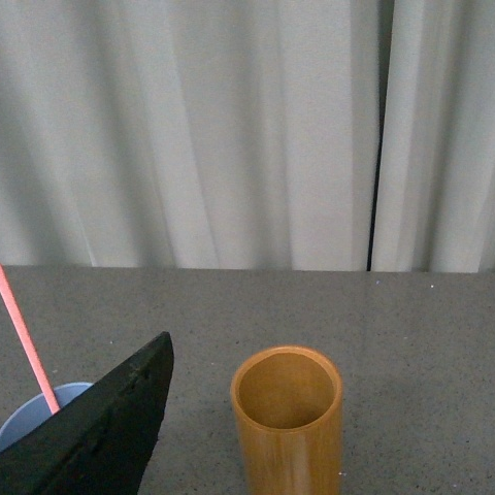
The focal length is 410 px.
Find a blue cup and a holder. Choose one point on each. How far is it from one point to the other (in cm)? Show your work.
Blue cup: at (36, 406), depth: about 32.0 cm
Holder: at (286, 417), depth: about 34.1 cm
Gap in the image plane: about 19.7 cm
Depth gap = 34.1 - 32.0 = 2.1 cm
Total distance = sqrt(gap in the image plane^2 + depth gap^2) = sqrt(19.7^2 + 2.1^2) = 19.8 cm
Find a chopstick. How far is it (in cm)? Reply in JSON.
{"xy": [23, 334], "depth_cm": 31.3}
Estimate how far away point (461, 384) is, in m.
0.457
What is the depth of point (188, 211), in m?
0.630
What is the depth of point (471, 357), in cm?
49.2
